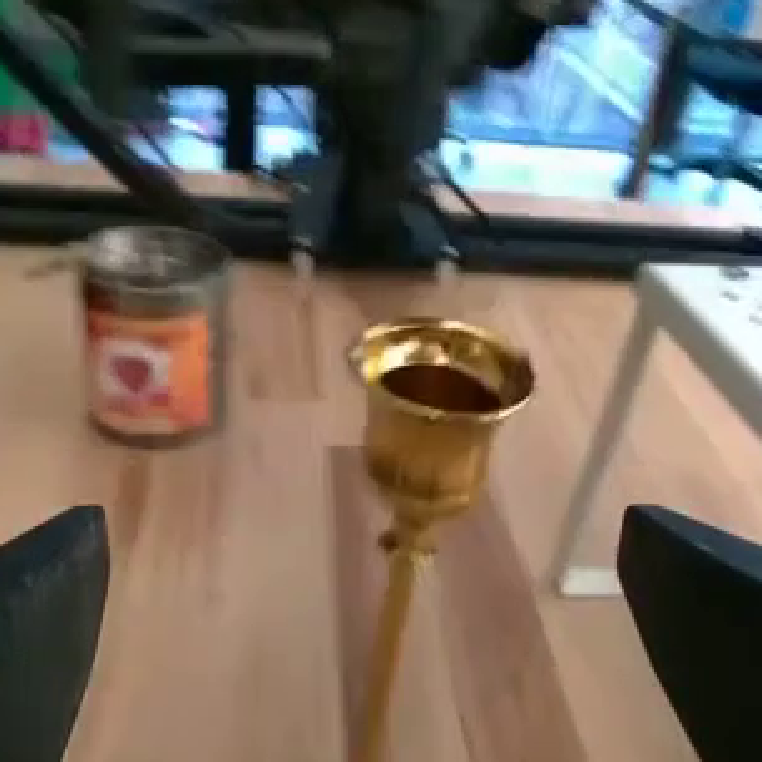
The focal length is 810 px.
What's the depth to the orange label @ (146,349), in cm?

about 38.7 centimetres

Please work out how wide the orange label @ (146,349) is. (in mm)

about 60 millimetres

